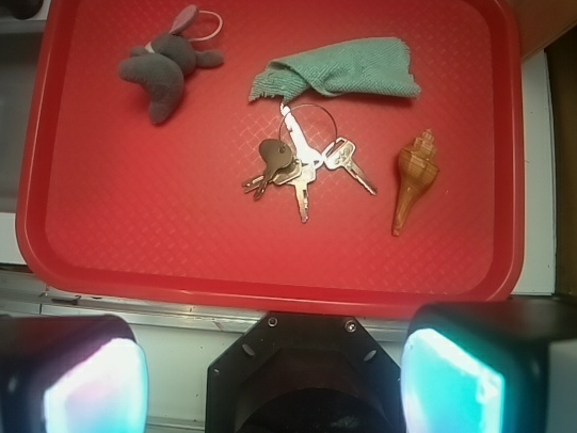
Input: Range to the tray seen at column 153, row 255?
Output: ~0.287 metres
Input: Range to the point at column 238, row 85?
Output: ~0.299 metres
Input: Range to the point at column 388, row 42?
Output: ~0.298 metres
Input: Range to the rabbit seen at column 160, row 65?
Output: ~0.257 metres
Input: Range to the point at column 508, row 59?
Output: ~0.305 metres
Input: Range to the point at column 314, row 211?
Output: ~0.296 metres
